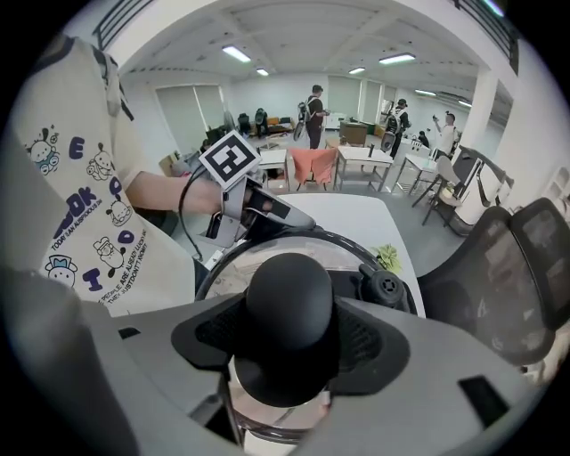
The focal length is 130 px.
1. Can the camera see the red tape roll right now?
no
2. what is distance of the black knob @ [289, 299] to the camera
7.4 centimetres
